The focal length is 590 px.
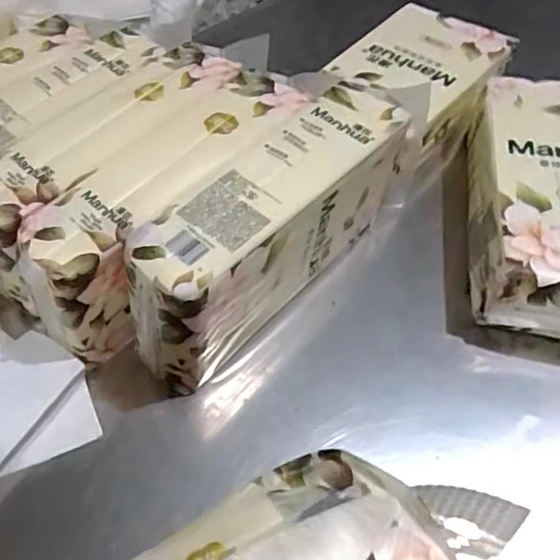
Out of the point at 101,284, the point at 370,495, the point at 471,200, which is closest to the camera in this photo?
the point at 370,495

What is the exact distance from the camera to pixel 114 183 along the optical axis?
52.0 cm

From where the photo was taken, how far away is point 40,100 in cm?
58.1

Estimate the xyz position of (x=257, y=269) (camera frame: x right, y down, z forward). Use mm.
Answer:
(-23, -10, 522)

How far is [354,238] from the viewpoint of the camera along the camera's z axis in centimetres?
68.8

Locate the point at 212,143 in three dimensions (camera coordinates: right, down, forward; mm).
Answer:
(-67, -134, 565)

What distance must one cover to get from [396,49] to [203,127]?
12.62 inches

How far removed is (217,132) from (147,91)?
9.4cm

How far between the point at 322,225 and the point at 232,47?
244mm

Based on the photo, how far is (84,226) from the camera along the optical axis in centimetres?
49.4

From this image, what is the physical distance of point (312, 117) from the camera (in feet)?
1.937

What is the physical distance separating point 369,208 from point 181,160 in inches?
8.91

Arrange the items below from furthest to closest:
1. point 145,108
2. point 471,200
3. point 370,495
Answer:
point 471,200, point 145,108, point 370,495

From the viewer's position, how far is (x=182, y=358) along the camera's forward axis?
53.2 centimetres

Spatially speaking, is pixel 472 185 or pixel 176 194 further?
pixel 472 185

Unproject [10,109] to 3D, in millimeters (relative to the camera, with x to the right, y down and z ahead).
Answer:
(-280, -178, 565)

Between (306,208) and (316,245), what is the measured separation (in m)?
0.085

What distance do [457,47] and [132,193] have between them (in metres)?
0.485

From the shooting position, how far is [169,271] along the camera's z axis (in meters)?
0.474

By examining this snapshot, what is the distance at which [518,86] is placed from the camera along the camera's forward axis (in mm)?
744

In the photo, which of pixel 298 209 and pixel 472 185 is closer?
pixel 298 209

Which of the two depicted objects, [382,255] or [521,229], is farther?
[382,255]

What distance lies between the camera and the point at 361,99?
0.617 m
